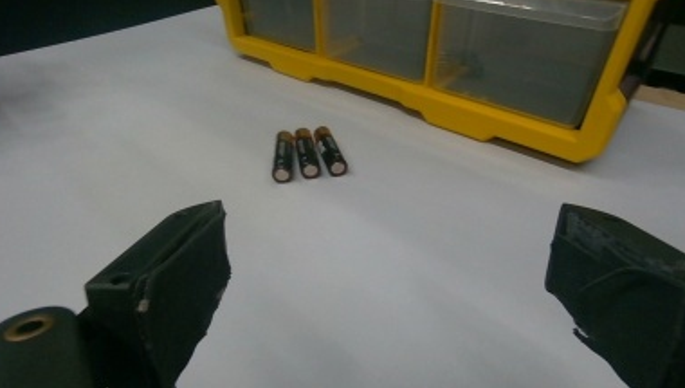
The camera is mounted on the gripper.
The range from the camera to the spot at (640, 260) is 0.068 m.
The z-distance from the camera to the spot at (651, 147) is 0.294 m.
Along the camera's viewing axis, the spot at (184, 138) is 0.323 m out.
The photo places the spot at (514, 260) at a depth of 0.210 m.
